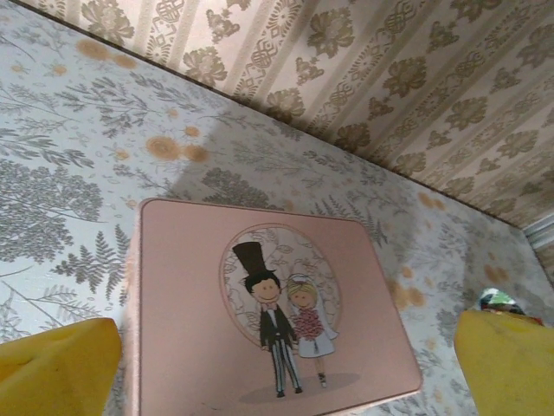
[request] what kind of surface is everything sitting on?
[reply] A pale surface with a botanical print
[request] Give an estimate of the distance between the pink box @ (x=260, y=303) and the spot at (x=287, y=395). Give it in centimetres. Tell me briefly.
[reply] Looks like 6.8 cm.
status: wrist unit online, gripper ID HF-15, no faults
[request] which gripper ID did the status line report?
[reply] The gripper ID is HF-15.
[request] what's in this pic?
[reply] A pink box with a cartoon bride and groom on it sits between two yellow gripper fingers, on a surface with a plant print.
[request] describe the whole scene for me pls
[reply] Two yellow gripper fingertips show at the lower left and right edges, with a pink box decorated with a cartoon wedding couple between them. The box rests on a pale covering printed with grey leaves and orange spots, and patterned beige wallpaper is behind it. A small shiny item, partly hidden, is by the right finger.
